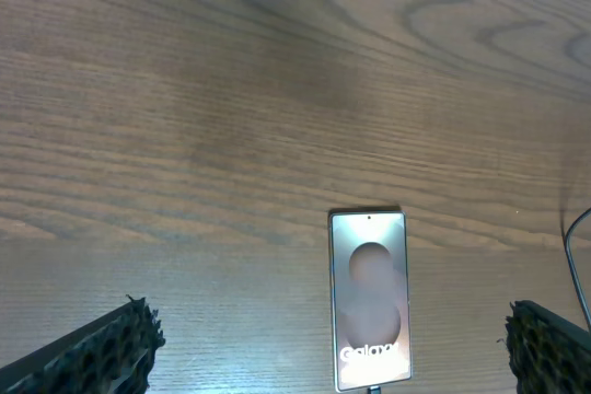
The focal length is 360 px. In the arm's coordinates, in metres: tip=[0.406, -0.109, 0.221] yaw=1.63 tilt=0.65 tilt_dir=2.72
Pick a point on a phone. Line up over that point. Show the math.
Phone: at (372, 356)
Spot straight below the gripper: (238, 264)
Gap right in the picture ≈ 0.122 m
Gap up in the picture ≈ -0.086 m
Picture right, in the arm's axes = (cos(yaw), sin(yaw)) = (cos(1.63), sin(1.63)) = (-0.059, 0.998)
Picture up, in the arm's axes = (-sin(yaw), cos(yaw)) = (-0.998, -0.059)
Move = gap right × picture right + gap up × picture up = 0.122 × (-0.059, 0.998) + (-0.086) × (-0.998, -0.059) = (0.079, 0.127) m
Goal = tip + move = (0.406, -0.109) + (0.079, 0.127) = (0.485, 0.018) m
Length of the move = √(0.079² + 0.127²) = 0.150 m
Lined up before moving (within 0.02 m)? 0.150 ≥ 0.02, so no
